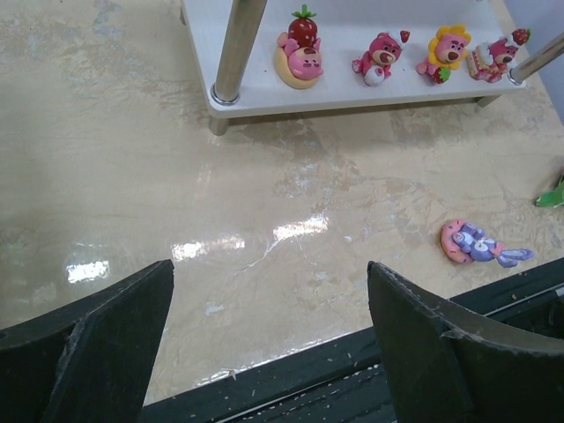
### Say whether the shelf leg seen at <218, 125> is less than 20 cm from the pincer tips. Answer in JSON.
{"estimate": false}

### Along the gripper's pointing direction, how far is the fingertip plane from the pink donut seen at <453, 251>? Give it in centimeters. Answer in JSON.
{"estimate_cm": 18.5}

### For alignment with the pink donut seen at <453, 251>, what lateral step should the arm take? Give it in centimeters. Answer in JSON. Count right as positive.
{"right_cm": 23.1}

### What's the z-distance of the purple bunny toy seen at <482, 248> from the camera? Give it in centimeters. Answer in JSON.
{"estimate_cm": 43.8}

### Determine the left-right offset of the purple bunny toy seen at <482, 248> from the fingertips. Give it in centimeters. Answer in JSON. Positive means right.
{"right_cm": 26.0}

